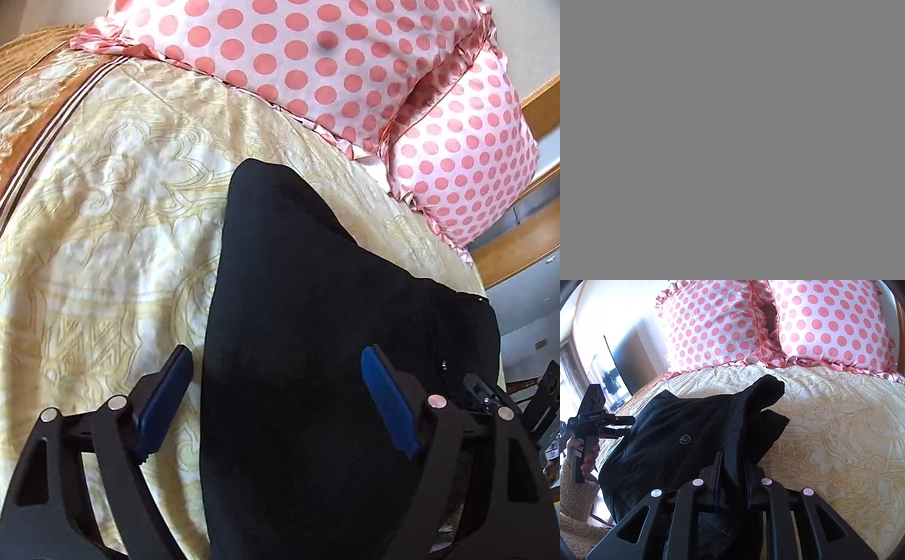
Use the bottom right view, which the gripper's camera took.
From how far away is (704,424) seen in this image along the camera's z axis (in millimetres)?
194

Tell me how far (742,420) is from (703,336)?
39.4 centimetres

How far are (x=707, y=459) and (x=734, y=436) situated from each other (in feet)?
0.17

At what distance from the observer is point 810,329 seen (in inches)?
9.73

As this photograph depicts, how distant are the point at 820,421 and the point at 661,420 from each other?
263 mm

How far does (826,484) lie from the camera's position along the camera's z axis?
0.10 metres

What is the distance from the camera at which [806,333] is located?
0.854ft

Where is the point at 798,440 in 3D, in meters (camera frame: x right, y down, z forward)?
(0.081, 0.025, 0.155)

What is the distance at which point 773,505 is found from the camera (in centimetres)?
5.9

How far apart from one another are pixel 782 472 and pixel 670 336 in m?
0.59

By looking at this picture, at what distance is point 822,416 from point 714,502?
0.591 feet

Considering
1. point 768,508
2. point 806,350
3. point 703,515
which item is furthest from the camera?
point 806,350

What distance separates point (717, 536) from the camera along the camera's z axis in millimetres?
88

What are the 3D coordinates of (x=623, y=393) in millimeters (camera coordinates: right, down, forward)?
(-2536, -616, 2423)

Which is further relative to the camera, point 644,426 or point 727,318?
point 727,318

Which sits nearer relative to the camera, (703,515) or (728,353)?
(703,515)

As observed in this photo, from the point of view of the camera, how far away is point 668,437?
191mm

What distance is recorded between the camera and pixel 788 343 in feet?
1.03

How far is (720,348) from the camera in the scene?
39.1 cm

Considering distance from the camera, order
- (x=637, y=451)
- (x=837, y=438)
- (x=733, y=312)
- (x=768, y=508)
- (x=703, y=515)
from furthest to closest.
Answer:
(x=733, y=312) > (x=637, y=451) > (x=837, y=438) > (x=703, y=515) > (x=768, y=508)

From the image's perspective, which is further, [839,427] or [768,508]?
[839,427]

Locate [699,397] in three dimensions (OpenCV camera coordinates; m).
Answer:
(-0.076, -0.052, 0.308)

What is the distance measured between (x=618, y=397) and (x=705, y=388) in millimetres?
3283
